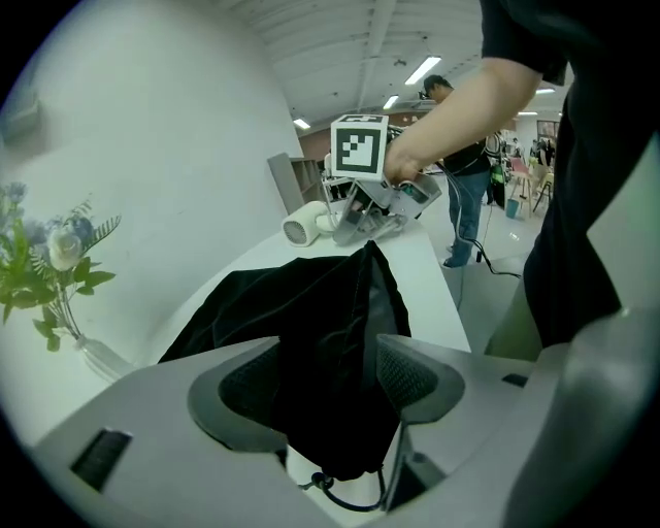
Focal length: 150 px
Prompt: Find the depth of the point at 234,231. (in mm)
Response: 545 millimetres

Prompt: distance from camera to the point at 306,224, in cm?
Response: 30.1 centimetres

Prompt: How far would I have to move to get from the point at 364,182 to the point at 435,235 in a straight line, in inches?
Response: 83.3 inches

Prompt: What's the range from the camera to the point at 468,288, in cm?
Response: 103.0 centimetres

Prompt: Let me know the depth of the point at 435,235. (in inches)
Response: 71.2 inches

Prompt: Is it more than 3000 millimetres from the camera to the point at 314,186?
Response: No

